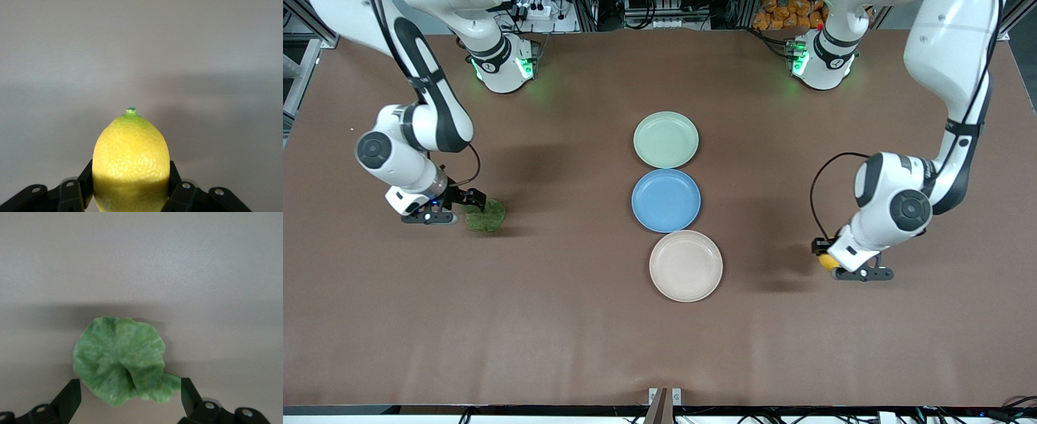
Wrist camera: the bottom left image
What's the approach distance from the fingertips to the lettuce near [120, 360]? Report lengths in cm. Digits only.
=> 3.6
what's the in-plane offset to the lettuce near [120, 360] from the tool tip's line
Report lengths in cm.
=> left by 1.5 and up by 0.7
